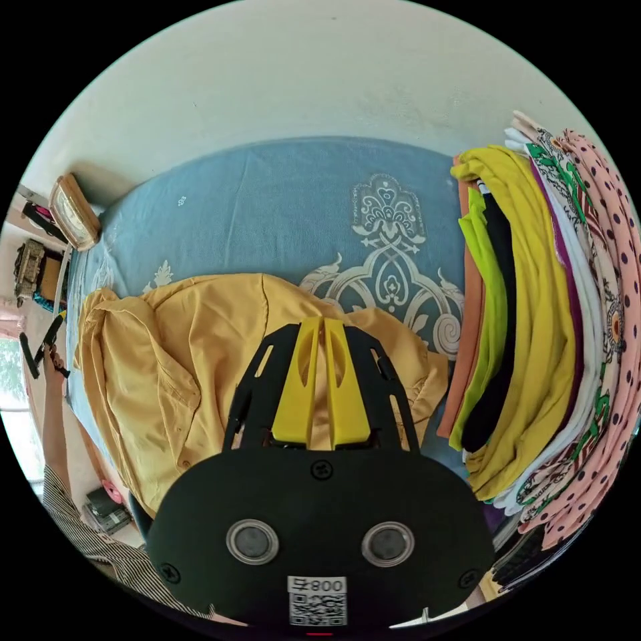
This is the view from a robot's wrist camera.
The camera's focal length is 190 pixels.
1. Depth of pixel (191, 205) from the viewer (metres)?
0.296 m
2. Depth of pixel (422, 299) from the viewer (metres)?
0.249 m
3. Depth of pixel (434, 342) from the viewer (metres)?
0.244 m
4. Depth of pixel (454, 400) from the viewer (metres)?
0.207 m
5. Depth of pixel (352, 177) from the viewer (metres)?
0.267 m
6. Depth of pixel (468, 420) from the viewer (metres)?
0.171 m
